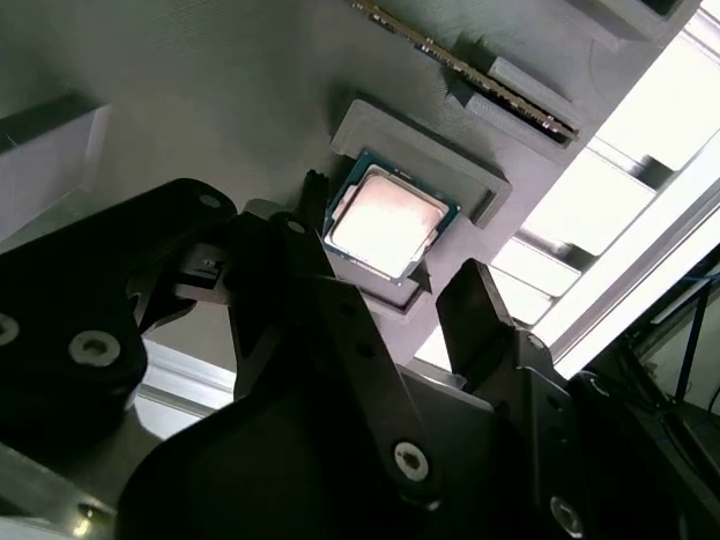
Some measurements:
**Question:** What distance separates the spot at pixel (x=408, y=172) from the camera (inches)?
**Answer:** Roughly 5.7 inches from the viewpoint.

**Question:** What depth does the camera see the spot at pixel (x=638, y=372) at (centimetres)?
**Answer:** It's about 107.4 centimetres away.

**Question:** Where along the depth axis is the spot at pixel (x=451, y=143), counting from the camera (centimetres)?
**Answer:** 14.7 centimetres or so.

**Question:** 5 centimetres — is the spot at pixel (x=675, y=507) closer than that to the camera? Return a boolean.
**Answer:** false

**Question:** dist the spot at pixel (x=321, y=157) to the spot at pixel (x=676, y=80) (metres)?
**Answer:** It's about 0.117 metres.

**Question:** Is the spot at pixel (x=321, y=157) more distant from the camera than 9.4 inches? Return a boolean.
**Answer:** false

